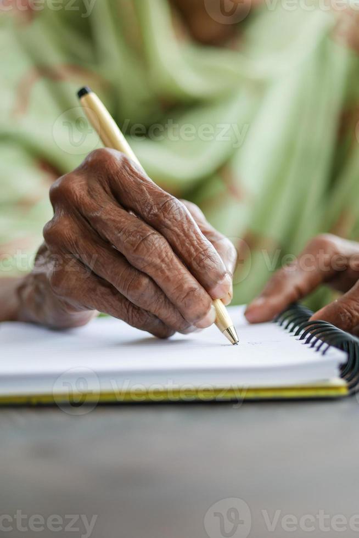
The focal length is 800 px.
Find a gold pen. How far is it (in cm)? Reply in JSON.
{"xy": [121, 145], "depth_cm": 34.2}
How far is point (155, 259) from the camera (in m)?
0.306
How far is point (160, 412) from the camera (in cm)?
25.7
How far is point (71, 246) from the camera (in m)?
0.327
